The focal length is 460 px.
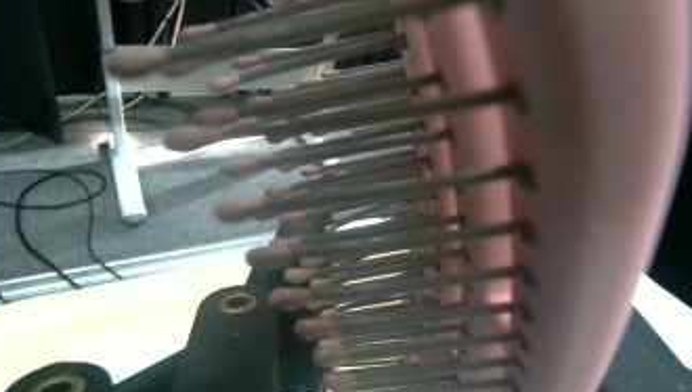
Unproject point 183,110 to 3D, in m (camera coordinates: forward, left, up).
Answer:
(1.966, 0.694, 0.366)

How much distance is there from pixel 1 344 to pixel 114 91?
51.31 inches

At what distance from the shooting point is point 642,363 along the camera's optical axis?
0.06 m

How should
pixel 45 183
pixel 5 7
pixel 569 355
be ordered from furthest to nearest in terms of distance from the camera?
1. pixel 45 183
2. pixel 5 7
3. pixel 569 355

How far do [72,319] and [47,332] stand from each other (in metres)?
0.02

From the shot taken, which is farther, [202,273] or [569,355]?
[202,273]

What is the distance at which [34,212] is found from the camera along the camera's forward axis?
1311 mm

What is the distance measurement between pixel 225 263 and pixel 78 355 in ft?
0.49

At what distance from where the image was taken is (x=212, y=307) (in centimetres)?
7.6

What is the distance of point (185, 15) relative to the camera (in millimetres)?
1687

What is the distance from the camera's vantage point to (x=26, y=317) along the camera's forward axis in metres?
0.36

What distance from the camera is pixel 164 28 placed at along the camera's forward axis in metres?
1.68

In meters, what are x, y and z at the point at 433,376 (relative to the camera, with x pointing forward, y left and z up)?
(0.070, -0.014, -0.028)

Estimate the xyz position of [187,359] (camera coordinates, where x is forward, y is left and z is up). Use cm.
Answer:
(6.4, 2.2, -2.3)

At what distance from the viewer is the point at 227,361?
0.206 feet

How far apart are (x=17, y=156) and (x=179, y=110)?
631mm

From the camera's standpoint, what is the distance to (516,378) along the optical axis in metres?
0.06

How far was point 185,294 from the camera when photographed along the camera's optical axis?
0.41 metres

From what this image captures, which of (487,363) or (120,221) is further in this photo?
(120,221)

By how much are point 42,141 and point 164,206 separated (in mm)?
559

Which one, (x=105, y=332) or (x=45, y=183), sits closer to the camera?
(x=105, y=332)

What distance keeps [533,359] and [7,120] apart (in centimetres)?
180.9

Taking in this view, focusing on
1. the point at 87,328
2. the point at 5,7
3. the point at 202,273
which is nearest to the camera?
the point at 87,328
